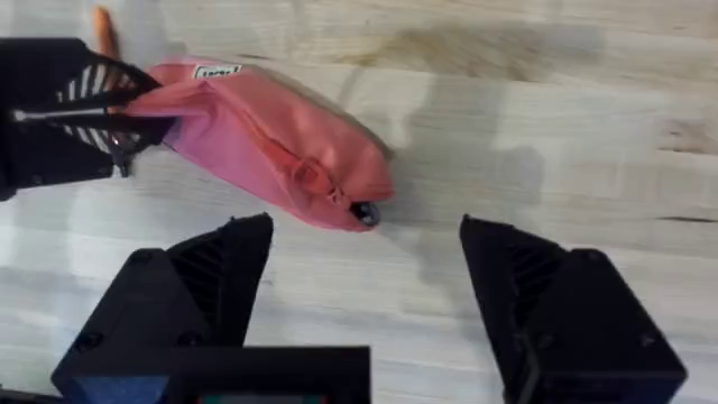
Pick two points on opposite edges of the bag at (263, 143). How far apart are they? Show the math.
Physical size ≈ 8.4 cm
Endpoints: (239, 187), (293, 92)
Size in pixels = √((293 − 239)² + (187 − 92)²) = 109 px
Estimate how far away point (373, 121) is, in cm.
36.0
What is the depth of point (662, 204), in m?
0.362
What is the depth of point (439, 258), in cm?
38.9
